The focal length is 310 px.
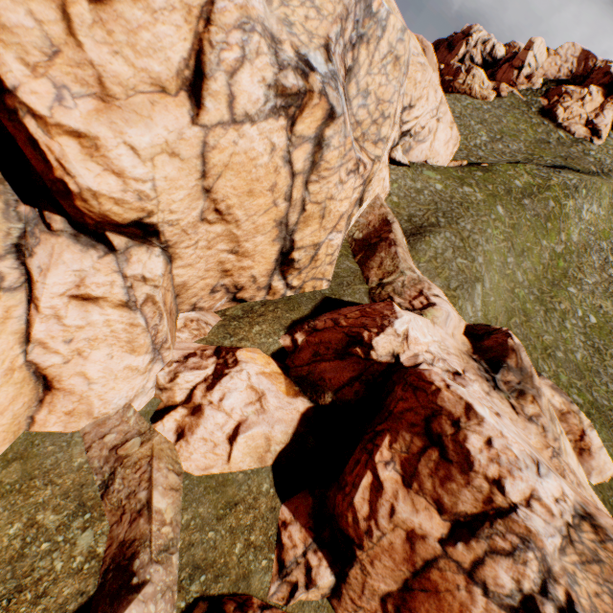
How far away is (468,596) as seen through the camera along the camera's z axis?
9.45 m

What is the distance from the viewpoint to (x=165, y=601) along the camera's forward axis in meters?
9.23

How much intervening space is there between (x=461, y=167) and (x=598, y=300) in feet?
69.7

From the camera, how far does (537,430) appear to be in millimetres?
16781

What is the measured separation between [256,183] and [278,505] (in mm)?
12915

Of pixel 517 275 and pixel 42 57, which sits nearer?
pixel 42 57

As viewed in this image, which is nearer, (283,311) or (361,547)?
(361,547)

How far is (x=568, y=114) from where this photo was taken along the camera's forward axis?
57719 mm

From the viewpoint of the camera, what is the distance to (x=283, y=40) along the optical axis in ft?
33.9

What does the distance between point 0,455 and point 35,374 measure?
9.00 ft

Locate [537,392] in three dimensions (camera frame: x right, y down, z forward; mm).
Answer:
(14127, 5235, 18719)

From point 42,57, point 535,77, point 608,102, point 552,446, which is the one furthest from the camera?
point 535,77

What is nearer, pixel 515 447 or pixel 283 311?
pixel 515 447

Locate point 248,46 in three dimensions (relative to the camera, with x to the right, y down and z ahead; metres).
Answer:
(-1.79, -8.05, 9.49)

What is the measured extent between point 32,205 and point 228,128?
293 inches

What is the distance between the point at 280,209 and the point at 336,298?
880cm

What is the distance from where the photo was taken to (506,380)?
19172 mm

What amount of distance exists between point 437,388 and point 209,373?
9.76 m

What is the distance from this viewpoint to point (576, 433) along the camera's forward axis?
63.7ft

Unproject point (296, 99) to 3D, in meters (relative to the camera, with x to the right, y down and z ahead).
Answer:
(-0.36, -7.35, 10.87)

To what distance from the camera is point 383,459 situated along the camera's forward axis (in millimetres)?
11836

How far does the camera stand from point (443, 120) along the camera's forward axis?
111ft

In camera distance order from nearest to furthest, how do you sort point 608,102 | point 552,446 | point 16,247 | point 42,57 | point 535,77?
point 42,57 → point 16,247 → point 552,446 → point 608,102 → point 535,77
